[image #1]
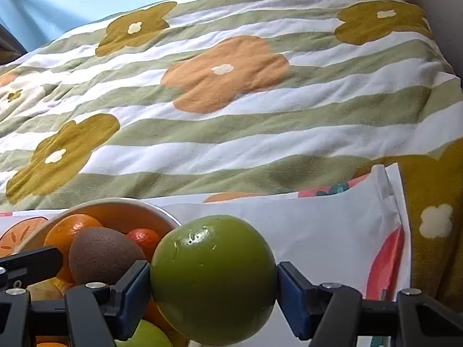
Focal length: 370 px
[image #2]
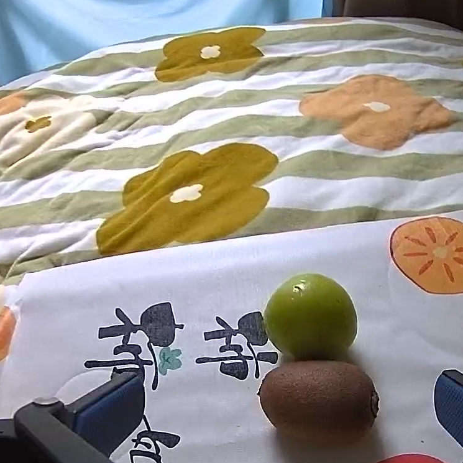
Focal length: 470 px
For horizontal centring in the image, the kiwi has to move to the left.
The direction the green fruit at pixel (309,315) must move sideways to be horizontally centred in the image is left.
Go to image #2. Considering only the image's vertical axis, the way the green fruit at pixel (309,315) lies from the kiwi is up.
